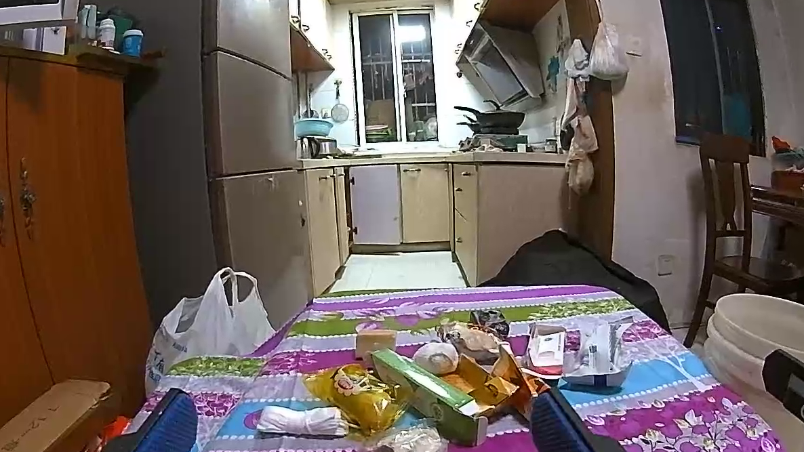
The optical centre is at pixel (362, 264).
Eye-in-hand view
The camera defines the axes x right, y down, z forward. What's the position of the yellow wrapper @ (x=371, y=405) relative to it in cm?
=> 0.8, 12.8, 37.9
